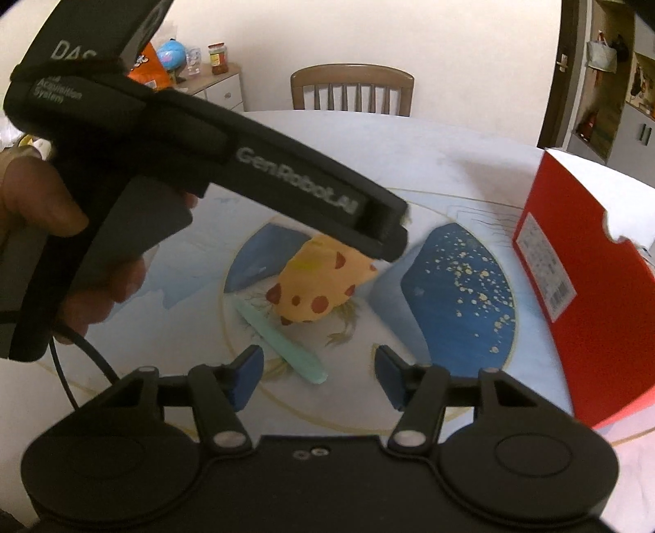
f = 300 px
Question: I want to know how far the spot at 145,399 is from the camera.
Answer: The camera is 6.6 cm from the spot at 145,399.

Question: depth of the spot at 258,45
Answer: Maybe 92.9 cm.

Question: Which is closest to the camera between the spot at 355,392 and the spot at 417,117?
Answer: I'd say the spot at 355,392.

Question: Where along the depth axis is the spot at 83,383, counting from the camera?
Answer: The spot at 83,383 sits about 18.0 cm away.

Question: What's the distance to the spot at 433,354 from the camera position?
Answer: Roughly 19.6 cm.

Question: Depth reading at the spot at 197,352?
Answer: It's about 20.3 cm away.

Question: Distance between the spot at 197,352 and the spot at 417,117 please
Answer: 121.0 cm or so.

